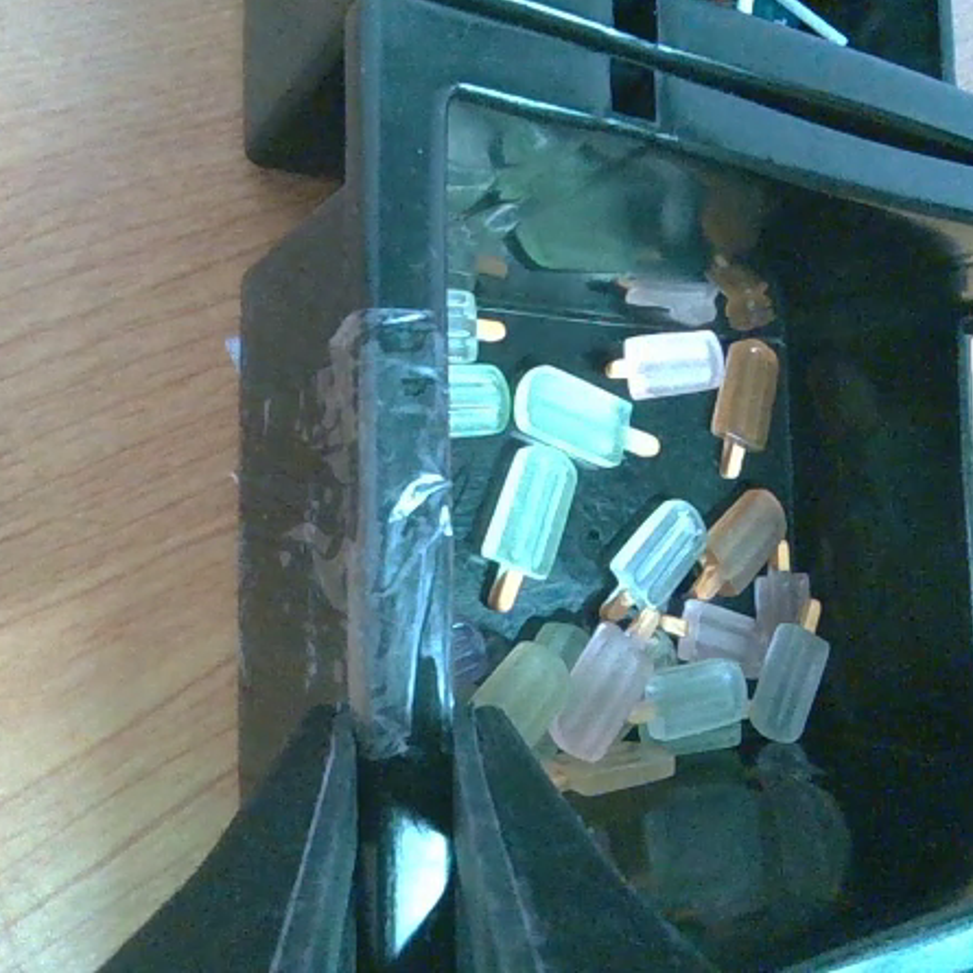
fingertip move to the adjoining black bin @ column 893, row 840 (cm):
8.8 right / 5.7 down / 3.8 forward
